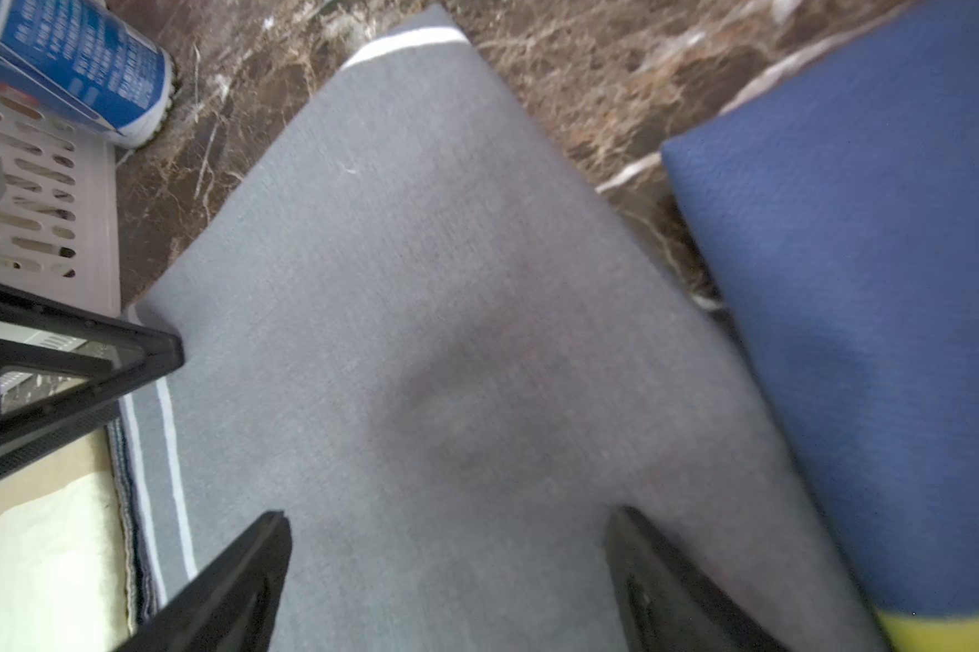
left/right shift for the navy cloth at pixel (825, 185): right: 8.1 cm
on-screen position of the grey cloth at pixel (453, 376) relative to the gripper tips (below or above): above
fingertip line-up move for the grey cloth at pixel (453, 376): right: 0.2 cm, up: 1.9 cm
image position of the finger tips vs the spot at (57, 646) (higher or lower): higher
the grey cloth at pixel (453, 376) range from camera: 12.0 cm
